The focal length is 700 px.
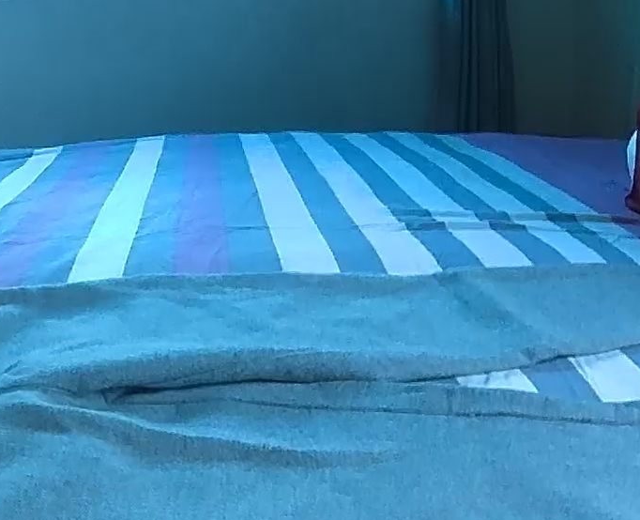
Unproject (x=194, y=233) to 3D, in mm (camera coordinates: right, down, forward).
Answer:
(-135, -30, 753)

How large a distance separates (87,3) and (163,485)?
5.779 ft

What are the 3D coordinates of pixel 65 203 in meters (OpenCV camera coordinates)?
(-0.334, -0.082, 0.888)

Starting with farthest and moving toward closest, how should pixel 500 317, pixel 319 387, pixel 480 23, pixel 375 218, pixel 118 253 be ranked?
pixel 480 23, pixel 375 218, pixel 118 253, pixel 500 317, pixel 319 387

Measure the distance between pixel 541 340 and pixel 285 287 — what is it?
0.728 feet

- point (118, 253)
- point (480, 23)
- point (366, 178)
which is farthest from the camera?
point (480, 23)

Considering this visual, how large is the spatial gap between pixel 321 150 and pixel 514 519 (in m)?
0.93

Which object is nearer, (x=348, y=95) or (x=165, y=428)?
(x=165, y=428)

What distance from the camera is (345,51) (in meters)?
1.95

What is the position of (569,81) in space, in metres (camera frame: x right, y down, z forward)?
(0.771, -0.557, 2.001)

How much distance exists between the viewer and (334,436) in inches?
15.33

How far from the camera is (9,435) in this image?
0.35 m

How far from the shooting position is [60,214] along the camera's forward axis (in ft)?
2.74

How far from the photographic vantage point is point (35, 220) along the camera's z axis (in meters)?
0.81

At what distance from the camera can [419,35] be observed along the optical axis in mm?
1979

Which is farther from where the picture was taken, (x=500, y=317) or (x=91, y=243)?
(x=91, y=243)

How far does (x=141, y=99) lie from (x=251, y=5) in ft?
1.34

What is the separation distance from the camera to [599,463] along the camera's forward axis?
15.18 inches

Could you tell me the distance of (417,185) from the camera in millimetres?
982

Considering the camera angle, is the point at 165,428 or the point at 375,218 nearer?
the point at 165,428

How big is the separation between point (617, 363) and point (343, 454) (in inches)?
10.32

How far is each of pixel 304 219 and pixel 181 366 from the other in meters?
0.40

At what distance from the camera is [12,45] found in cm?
176.6
